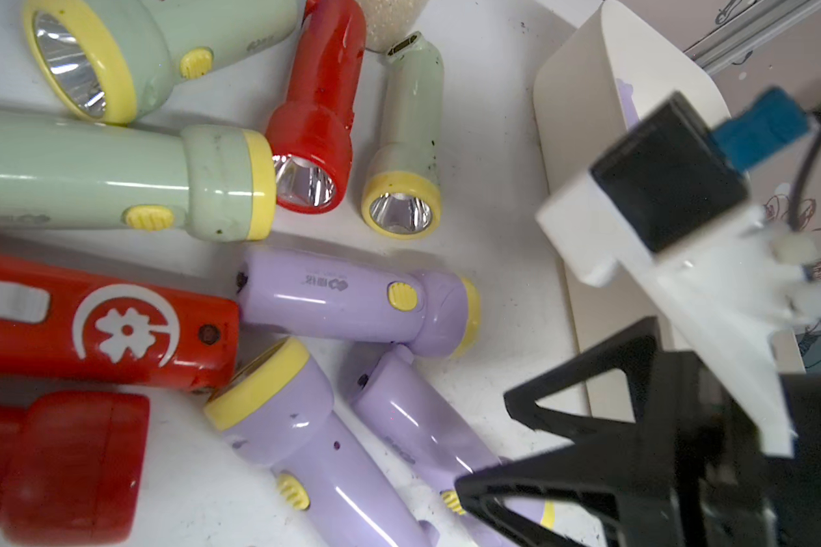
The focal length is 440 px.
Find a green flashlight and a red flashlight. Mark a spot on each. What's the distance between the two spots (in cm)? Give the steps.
Green flashlight: pixel (119, 43), depth: about 16.1 cm
Red flashlight: pixel (309, 125), depth: about 20.3 cm
Offset across the image: about 6.3 cm
Depth offset = 20.3 - 16.1 = 4.2 cm
Distance = sqrt(offset across the image^2 + depth offset^2) = sqrt(6.3^2 + 4.2^2) = 7.6 cm
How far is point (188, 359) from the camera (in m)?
0.161
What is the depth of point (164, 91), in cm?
18.4
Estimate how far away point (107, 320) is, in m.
0.147
